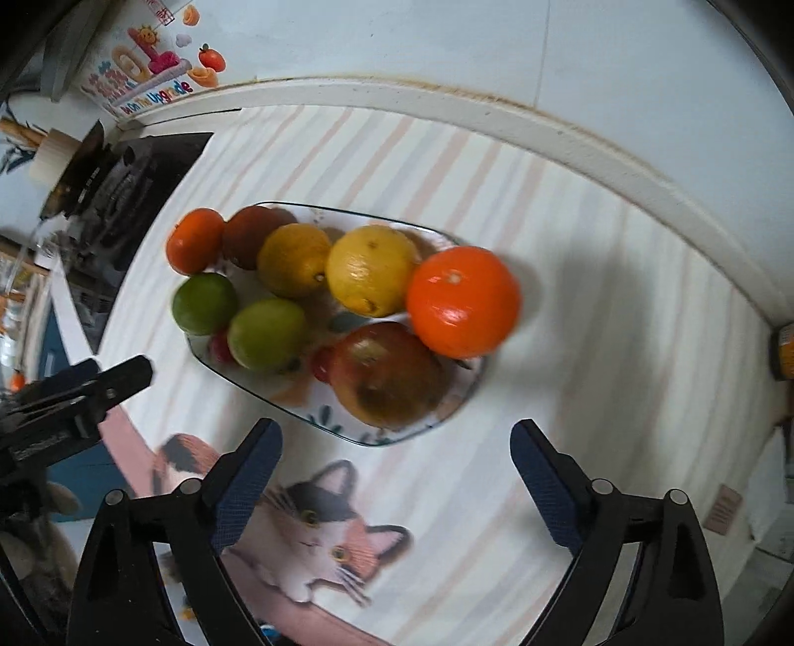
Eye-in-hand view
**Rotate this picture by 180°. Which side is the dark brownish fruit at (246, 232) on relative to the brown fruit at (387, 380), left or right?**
right

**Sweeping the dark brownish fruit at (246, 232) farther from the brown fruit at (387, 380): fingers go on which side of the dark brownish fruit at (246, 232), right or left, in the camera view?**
right

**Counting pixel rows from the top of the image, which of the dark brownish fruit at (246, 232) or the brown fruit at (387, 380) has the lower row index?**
the dark brownish fruit

